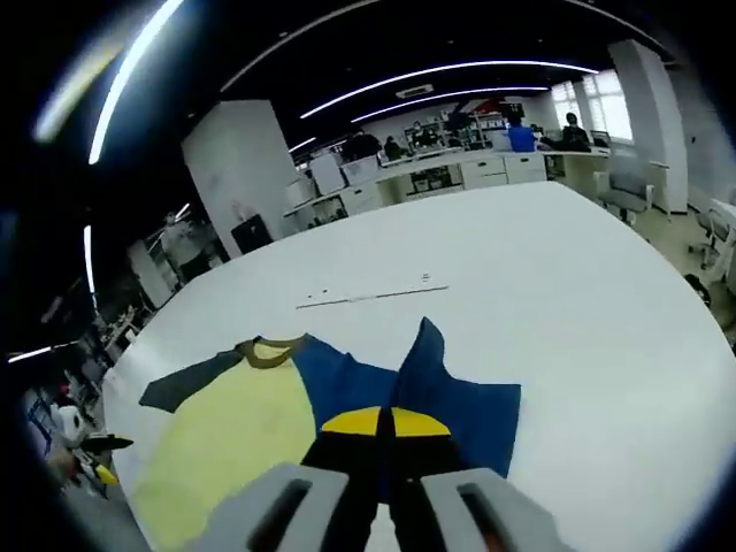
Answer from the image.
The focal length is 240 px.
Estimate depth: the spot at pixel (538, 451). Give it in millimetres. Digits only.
119

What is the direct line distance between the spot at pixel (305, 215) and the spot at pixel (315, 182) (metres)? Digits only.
0.779

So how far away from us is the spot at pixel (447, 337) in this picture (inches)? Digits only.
10.9

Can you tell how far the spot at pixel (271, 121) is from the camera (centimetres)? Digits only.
258.4

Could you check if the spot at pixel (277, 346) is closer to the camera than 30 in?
Yes.

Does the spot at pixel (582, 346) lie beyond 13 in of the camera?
No.

